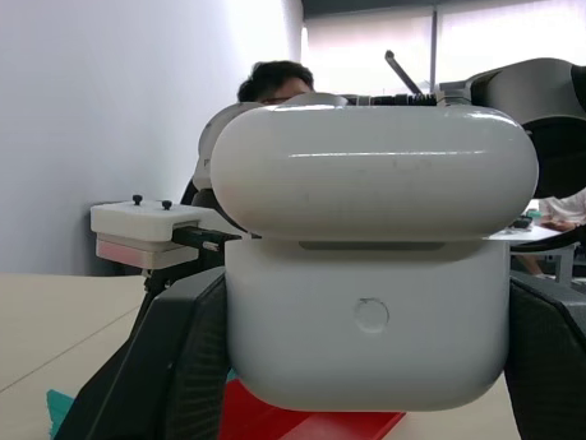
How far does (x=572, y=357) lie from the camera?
0.066 m

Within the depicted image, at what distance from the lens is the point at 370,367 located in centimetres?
8.3

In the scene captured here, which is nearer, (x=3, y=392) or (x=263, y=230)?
(x=263, y=230)

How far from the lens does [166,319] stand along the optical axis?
0.076m

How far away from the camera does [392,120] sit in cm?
8.0

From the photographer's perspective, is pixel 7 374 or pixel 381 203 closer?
pixel 381 203

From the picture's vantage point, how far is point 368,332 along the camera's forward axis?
8.3cm

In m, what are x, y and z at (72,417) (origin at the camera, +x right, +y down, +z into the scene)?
(-0.028, 0.025, 0.063)

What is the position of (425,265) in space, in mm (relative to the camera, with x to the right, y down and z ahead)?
(22, 8, 83)

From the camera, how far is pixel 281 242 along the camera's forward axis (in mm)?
88

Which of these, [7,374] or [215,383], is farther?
[7,374]

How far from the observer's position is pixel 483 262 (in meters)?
0.082

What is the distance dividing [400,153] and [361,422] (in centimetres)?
27.6

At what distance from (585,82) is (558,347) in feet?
0.880

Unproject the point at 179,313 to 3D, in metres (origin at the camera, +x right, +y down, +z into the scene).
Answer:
(-0.017, 0.014, 0.078)

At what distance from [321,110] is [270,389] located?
0.048m

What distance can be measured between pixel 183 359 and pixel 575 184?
0.996ft

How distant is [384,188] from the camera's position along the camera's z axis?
0.251 ft

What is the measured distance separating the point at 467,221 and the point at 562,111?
247 mm

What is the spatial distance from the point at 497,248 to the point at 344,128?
0.109 feet

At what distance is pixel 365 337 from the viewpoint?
0.273 ft
